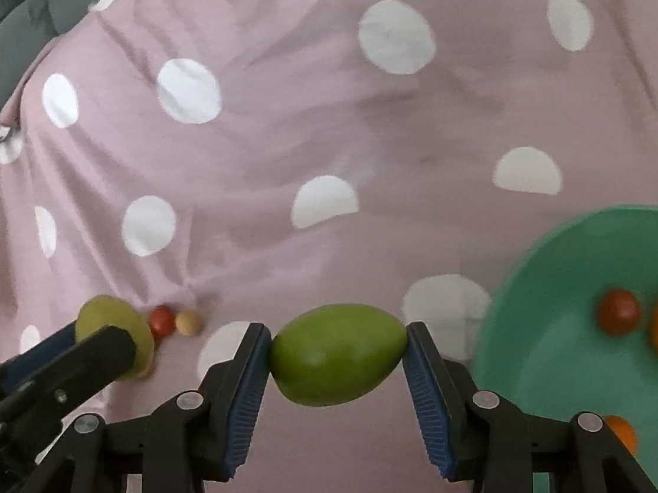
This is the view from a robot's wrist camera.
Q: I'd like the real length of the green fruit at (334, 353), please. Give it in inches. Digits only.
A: 1.7
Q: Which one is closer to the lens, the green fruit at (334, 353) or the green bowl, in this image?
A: green fruit
